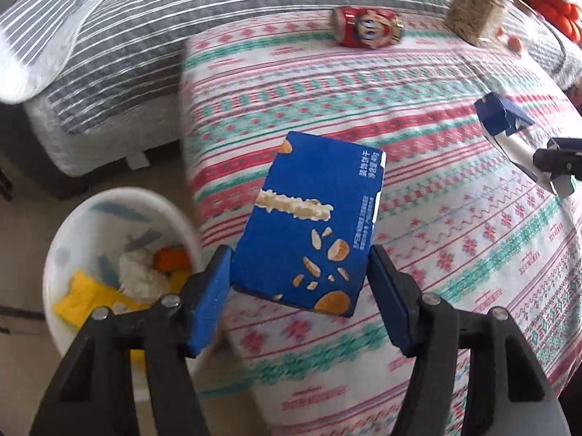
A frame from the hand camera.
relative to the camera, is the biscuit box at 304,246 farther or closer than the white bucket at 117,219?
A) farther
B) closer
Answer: B
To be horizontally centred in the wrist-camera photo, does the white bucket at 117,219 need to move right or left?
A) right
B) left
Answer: A
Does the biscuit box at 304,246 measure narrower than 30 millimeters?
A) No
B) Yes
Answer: A
